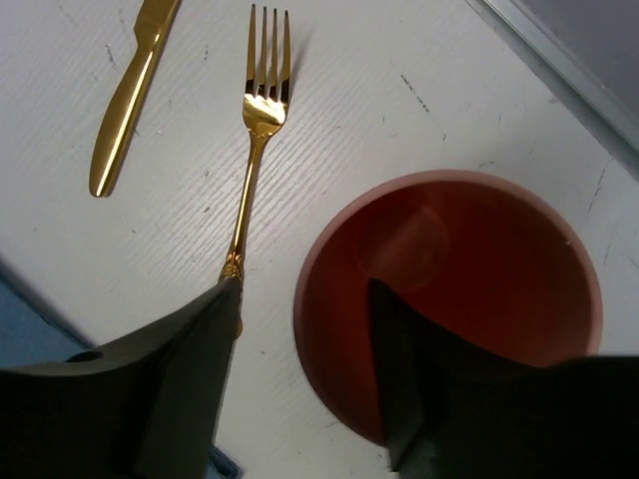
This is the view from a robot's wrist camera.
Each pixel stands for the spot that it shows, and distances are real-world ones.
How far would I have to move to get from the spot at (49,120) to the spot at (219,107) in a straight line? 0.11m.
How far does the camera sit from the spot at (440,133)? 0.23m.
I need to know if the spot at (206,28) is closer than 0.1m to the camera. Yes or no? No.
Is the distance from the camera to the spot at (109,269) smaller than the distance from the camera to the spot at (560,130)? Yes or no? No.
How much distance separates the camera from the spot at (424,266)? 0.22m.
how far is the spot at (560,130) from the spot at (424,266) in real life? 0.11m.
